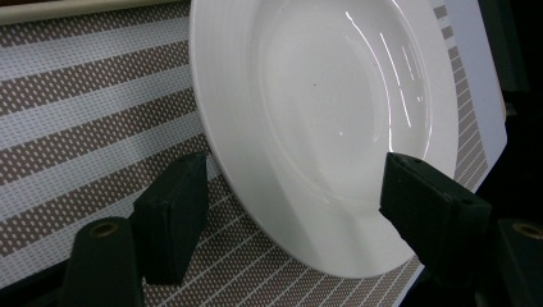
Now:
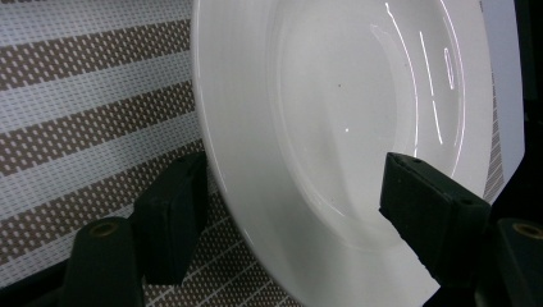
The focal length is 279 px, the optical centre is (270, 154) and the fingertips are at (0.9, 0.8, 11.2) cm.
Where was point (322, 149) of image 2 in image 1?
[304, 138]
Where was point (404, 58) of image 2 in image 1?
[371, 58]
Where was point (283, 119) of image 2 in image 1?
[268, 114]
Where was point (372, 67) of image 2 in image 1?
[342, 67]
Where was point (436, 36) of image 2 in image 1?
[394, 35]
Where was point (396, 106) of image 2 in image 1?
[368, 100]
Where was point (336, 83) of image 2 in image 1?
[312, 83]
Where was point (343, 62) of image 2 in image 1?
[316, 64]
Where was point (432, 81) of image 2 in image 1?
[398, 76]
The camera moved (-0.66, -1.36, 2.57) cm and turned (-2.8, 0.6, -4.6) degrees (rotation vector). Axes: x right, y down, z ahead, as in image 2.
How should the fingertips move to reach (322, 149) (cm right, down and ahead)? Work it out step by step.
Same point in image 1: (304, 138)
Lens distortion: small
Without the rotation = (304, 138) rotated by (2.8, -0.6, 4.6) degrees = (303, 127)
Parallax in y = 127 - 149 = -22 px
Pixels from centre = 127 - 154 = -27 px
Depth = (focal length * move down - pixels from centre * move ahead) / parallax = (279 * (-1.36) - (-27) * 2.57) / (-22) = (-379.44 - (-69.39)) / (-22) = -310.05 / (-22) = 14.1 cm
Right of the camera = (x - centre x) * depth / focal length = (322 - 270) * 14.1 / 279 = 2.6 cm
Down from the camera = (y - centre y) * depth / focal length = (149 - 154) * 14.1 / 279 = -0.3 cm
From the fingertips = (right, down, depth) - fingertips = (2.6, -0.3, 14.1) - (0.9, 0.8, 11.2) = (1.7, -1.1, 2.9) cm
Between the fingers? no
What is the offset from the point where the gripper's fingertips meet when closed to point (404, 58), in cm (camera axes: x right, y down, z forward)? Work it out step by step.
Same point in image 1: (371, 58)
Lens distortion: small
Without the rotation = (371, 58) rotated by (2.8, -0.6, 4.6) degrees = (377, 51)
Parallax in x = 377 - 404 = -27 px
Pixels from centre = 377 - 270 = 107 px
Depth = (focal length * move right - pixels from centre * move ahead) / parallax = (279 * (-0.66) - 107 * 2.57) / (-27) = (-184.14 - 274.99) / (-27) = -459.13 / (-27) = 17.0 cm
Right of the camera = (x - centre x) * depth / focal length = (404 - 270) * 17.0 / 279 = 8.2 cm
Down from the camera = (y - centre y) * depth / focal length = (58 - 154) * 17.0 / 279 = -5.8 cm
From the fingertips = (right, down, depth) - fingertips = (8.2, -5.8, 17.0) - (0.9, 0.8, 11.2) = (7.3, -6.6, 5.8) cm
Between the fingers? no
